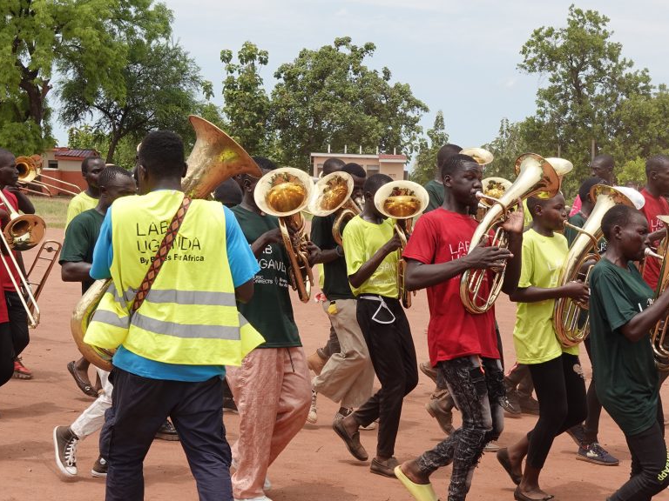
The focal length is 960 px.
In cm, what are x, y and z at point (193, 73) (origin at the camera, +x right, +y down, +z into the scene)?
(-847, -1069, 5802)

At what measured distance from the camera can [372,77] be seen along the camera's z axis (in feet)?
175

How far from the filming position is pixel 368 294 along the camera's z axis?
7082 mm

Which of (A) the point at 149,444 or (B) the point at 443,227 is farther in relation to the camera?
(B) the point at 443,227

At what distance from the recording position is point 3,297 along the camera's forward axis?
7.30 meters

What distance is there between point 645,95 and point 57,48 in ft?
96.9

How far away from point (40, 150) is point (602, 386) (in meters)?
47.2

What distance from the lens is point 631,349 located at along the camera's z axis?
503 centimetres

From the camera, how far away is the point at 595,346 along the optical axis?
17.1ft

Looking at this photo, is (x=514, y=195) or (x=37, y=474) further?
(x=37, y=474)

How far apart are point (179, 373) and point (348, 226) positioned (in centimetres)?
314

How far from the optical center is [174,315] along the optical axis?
430cm

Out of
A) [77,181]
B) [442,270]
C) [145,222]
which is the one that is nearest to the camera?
[145,222]

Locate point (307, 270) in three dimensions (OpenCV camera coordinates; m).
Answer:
(-0.17, 0.12, 6.10)

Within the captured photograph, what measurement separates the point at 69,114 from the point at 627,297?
178 feet

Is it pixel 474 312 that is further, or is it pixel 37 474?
pixel 37 474

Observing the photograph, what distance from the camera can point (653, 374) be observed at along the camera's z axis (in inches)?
201

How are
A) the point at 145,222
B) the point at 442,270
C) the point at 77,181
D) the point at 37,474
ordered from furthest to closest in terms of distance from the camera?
the point at 77,181, the point at 37,474, the point at 442,270, the point at 145,222

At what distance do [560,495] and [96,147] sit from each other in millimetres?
62528

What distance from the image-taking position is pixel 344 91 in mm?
51990

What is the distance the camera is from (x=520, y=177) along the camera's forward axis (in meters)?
5.73

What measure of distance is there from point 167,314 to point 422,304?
13.3m

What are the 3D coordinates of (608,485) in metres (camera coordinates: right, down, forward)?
(1.95, 1.68, 6.73)
